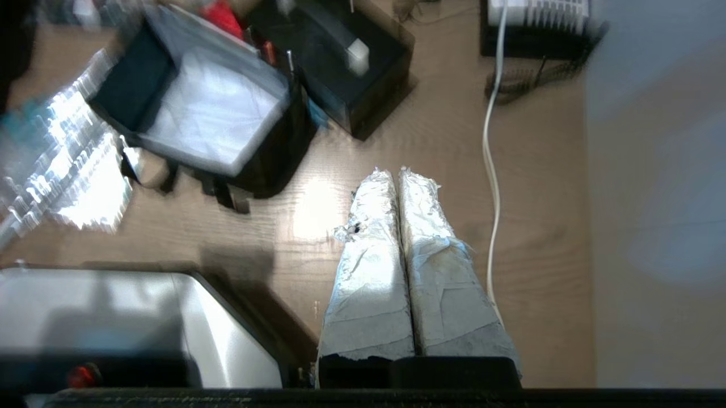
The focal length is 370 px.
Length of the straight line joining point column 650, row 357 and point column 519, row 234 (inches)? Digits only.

10.7

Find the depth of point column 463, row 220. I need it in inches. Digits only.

28.0

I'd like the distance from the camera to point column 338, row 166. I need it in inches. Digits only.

28.6

